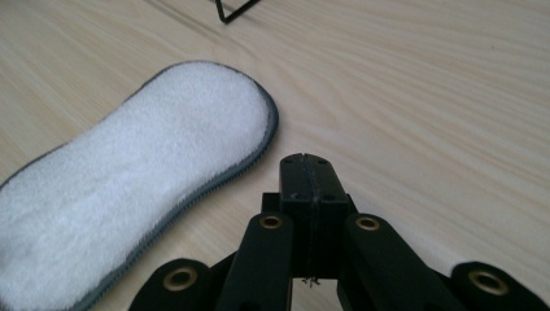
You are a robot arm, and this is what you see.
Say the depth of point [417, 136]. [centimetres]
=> 16.7 cm
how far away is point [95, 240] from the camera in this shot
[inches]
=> 5.1 in
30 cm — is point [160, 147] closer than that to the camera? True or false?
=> true
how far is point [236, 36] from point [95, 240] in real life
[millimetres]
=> 168 mm
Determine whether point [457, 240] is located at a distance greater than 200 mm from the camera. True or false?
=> false
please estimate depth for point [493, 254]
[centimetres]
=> 13.3 cm
